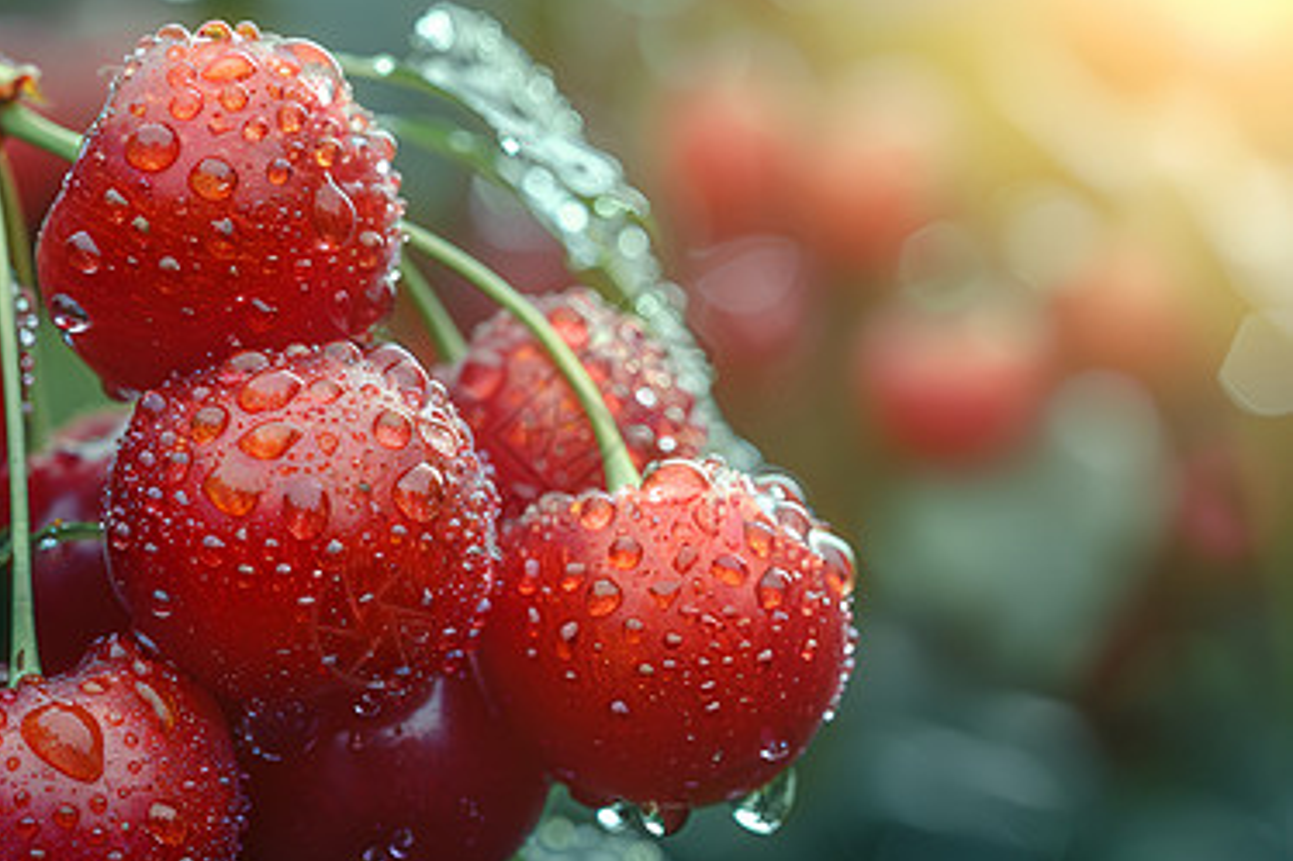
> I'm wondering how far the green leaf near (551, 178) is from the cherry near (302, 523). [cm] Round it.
Approx. 5 cm.
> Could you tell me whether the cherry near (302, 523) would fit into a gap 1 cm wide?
No.
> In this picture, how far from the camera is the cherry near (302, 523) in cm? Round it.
Approx. 15 cm.
